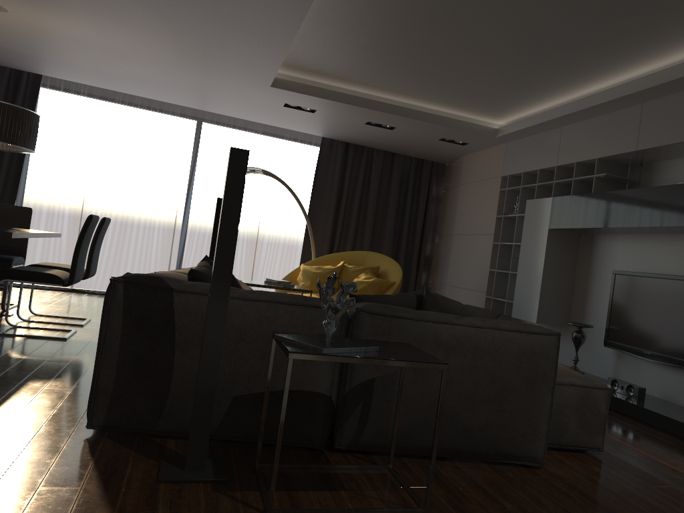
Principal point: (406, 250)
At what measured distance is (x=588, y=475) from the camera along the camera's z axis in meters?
2.90

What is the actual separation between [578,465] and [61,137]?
712 cm

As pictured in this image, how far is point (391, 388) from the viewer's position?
8.89 ft

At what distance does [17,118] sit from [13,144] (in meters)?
0.20

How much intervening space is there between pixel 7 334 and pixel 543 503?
3973mm

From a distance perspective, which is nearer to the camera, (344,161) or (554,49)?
(554,49)

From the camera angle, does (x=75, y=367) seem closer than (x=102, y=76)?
Yes

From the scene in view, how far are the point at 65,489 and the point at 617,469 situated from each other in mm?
2519

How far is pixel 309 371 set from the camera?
2661 millimetres

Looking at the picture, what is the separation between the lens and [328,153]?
8345 millimetres

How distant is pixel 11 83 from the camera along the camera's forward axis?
271 inches

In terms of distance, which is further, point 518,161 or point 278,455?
point 518,161

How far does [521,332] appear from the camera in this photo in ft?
9.44

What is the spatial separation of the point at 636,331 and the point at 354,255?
11.5 feet

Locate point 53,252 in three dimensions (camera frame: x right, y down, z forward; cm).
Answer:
(-437, 2, 726)

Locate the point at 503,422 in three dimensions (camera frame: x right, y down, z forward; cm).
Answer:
(46, 82, 281)

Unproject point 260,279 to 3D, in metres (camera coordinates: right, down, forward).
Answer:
(-2.07, 0.41, 8.31)

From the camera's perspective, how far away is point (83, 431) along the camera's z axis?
2563mm

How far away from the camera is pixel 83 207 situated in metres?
7.36

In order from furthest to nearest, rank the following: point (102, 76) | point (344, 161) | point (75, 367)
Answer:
point (344, 161) → point (102, 76) → point (75, 367)

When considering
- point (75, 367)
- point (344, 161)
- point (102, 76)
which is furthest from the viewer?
point (344, 161)

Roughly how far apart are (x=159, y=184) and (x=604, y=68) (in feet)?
18.8

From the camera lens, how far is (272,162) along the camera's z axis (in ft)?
27.4
